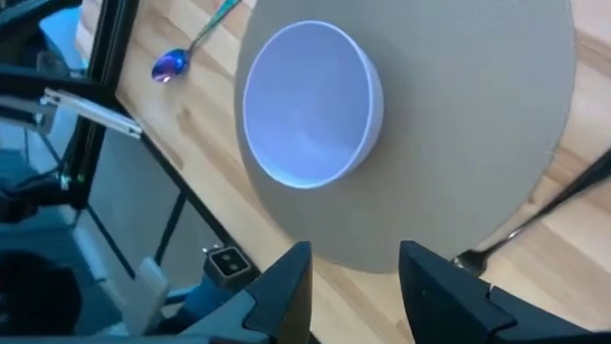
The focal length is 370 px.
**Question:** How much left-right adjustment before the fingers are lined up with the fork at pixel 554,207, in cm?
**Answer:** 17.0 centimetres right

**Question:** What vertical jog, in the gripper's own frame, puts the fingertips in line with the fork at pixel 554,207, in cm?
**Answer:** 5.4 centimetres down

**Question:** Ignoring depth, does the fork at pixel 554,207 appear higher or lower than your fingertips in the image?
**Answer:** higher

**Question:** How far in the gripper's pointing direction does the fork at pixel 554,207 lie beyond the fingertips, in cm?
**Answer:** 17.3 centimetres

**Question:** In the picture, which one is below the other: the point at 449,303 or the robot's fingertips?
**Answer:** the point at 449,303

